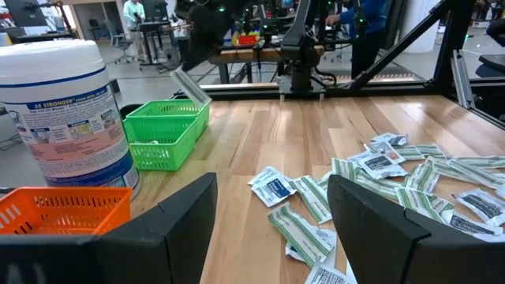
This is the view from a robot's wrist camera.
Along the gripper's pointing direction, the green-and-white strip @ (292, 225) lies ahead of the fingertips by 157 millimeters.
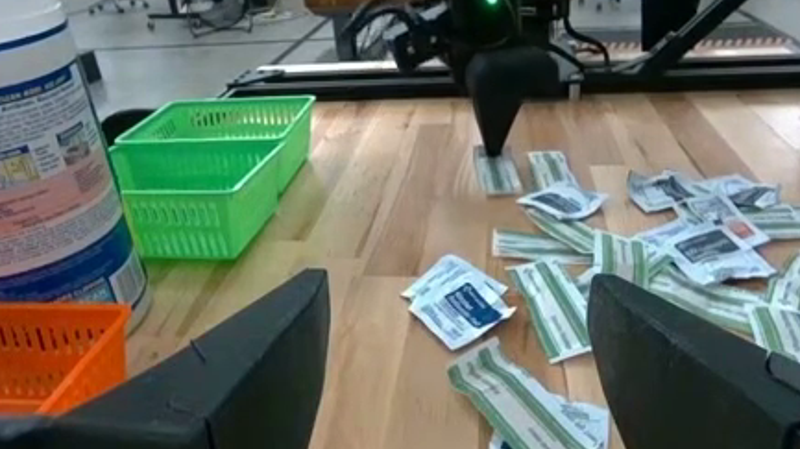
Along the gripper's pointing direction, the green-and-white strip @ (557, 305) lies ahead of the fingertips by 226 millimeters.
